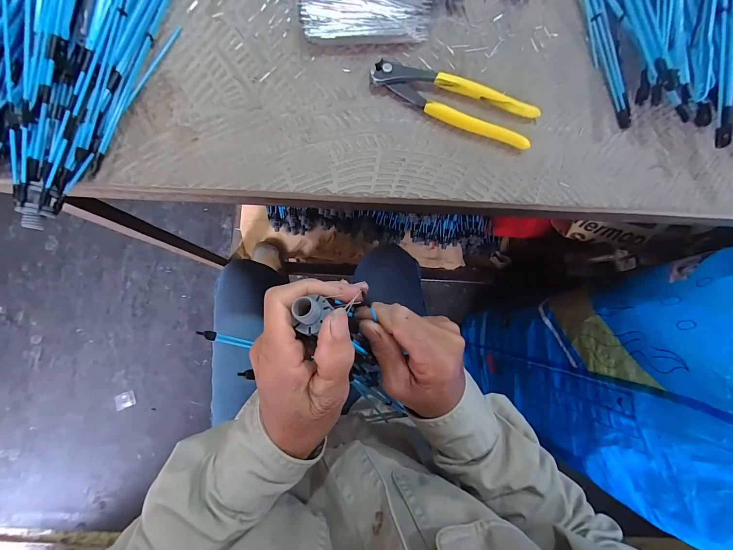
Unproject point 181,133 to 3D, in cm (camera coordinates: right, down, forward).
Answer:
(-17.6, -13.5, 30.1)

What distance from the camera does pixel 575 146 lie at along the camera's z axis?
311mm

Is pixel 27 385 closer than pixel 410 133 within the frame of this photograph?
No

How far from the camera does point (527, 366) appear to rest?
2.193ft

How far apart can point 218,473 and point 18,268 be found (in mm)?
1274

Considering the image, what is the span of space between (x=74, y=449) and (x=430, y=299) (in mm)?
1167

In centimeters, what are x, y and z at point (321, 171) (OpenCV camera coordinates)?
(-4.3, -9.9, 30.1)

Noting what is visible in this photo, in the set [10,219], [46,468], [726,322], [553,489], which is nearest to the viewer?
[553,489]

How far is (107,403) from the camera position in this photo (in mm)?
955

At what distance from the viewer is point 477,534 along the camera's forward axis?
20.3cm

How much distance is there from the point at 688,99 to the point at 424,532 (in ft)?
1.395

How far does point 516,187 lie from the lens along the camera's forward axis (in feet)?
1.001

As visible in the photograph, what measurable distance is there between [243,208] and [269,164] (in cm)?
65.6

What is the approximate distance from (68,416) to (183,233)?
629mm

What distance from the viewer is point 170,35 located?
0.317 metres

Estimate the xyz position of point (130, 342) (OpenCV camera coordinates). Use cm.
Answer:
(-74.4, 21.3, 99.4)

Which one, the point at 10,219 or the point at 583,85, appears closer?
the point at 583,85

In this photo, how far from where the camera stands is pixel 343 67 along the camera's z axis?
0.319 meters

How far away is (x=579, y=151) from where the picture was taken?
0.311 metres

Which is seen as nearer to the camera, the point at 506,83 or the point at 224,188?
the point at 224,188

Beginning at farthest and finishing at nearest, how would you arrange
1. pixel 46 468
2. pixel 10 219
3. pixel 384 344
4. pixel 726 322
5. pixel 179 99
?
pixel 10 219 > pixel 46 468 > pixel 726 322 > pixel 179 99 > pixel 384 344

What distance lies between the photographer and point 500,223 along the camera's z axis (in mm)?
718

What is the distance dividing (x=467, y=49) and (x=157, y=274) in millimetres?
1066
